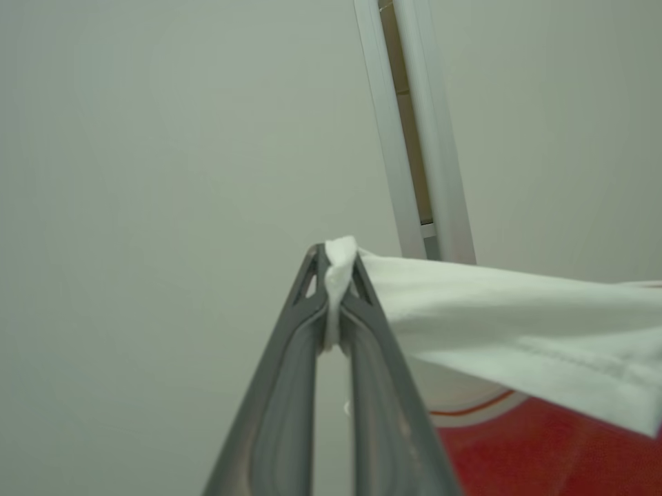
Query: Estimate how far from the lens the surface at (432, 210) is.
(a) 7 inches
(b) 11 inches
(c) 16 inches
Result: c
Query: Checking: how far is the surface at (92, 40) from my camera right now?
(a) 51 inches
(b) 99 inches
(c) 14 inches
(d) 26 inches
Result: c
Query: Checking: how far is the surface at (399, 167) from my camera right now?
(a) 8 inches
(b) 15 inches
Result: b
